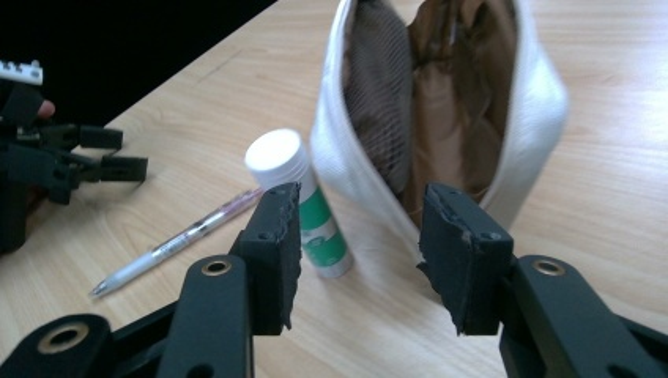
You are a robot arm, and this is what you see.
| the open white pouch at column 440, row 95/the surface at column 525, row 352 closer to camera | the surface at column 525, row 352 |
| camera depth of the surface at column 481, row 361 | 15.7 cm |
| the surface at column 197, row 254 distance from viewpoint | 25.2 cm |
| Distance (the surface at column 525, row 352, the surface at column 131, row 180) | 34.5 cm |
| the open white pouch at column 440, row 95 ↔ the surface at column 445, row 43 distance | 4.1 cm |
